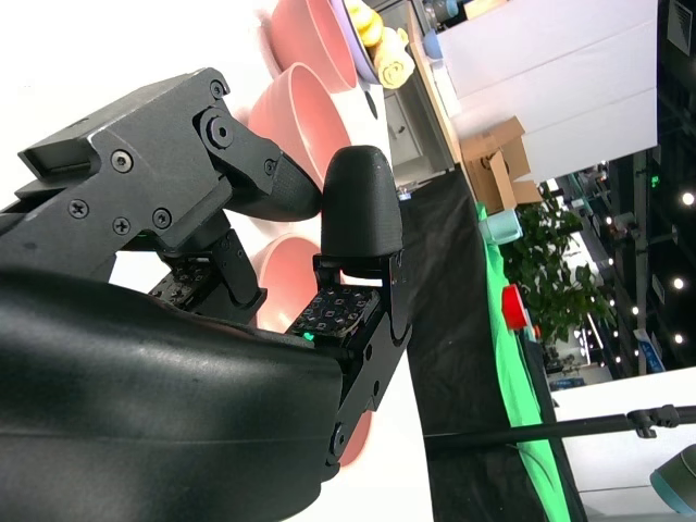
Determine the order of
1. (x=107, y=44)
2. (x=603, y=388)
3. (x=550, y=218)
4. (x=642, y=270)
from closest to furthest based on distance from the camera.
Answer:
(x=107, y=44) → (x=603, y=388) → (x=550, y=218) → (x=642, y=270)

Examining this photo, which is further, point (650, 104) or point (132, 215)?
point (650, 104)

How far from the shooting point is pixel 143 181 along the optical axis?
0.231 ft

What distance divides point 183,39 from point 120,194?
11.45 inches

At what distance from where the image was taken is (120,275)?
18.3cm

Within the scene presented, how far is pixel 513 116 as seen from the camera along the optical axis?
2254 millimetres

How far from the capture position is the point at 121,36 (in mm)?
241

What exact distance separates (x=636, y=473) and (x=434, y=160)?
5.631 ft

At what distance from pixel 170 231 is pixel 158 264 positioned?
0.488ft

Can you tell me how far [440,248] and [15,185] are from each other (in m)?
0.92

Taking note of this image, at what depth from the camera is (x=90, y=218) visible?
63mm

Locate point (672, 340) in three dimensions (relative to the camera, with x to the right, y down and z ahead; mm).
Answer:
(3605, 876, 4744)

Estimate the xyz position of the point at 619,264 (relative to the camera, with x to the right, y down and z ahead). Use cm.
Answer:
(298.9, 2.2, 473.0)

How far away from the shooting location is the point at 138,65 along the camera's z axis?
24.6 cm

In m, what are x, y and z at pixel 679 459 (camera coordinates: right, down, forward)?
(0.818, 0.490, 1.055)

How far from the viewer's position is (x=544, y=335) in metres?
3.40

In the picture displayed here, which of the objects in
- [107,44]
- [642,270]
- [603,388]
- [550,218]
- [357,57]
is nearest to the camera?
[107,44]

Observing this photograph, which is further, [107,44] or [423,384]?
[423,384]

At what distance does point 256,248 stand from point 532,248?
389.4 centimetres

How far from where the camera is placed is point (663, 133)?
13.776 ft

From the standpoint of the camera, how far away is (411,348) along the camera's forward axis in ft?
2.98

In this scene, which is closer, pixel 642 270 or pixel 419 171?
pixel 419 171

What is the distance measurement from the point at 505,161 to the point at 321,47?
6.791ft
